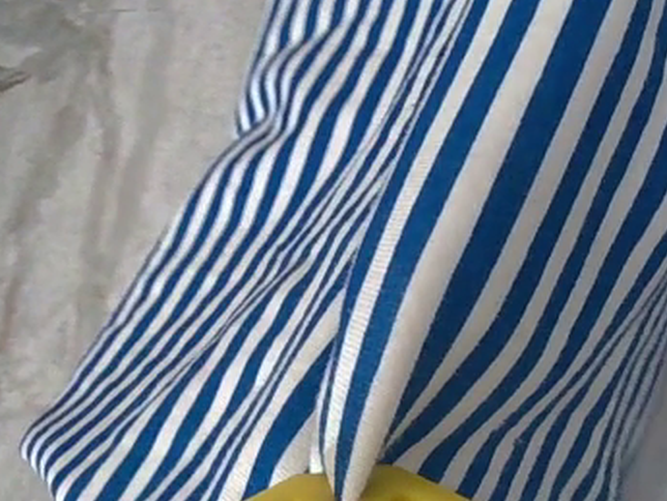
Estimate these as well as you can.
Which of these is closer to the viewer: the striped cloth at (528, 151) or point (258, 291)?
The striped cloth at (528, 151) is in front.
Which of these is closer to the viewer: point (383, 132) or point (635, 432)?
Point (635, 432) is in front.
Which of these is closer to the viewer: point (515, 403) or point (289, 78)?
Point (515, 403) is in front.
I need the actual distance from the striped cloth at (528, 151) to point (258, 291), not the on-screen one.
~12.8 centimeters
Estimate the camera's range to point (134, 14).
Roughly 30.5 centimeters from the viewpoint.
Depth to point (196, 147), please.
26.7 centimeters from the camera.
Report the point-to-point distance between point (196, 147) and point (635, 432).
roughly 17.0 centimeters
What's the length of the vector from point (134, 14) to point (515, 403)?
Somewhere around 24.8 centimeters.
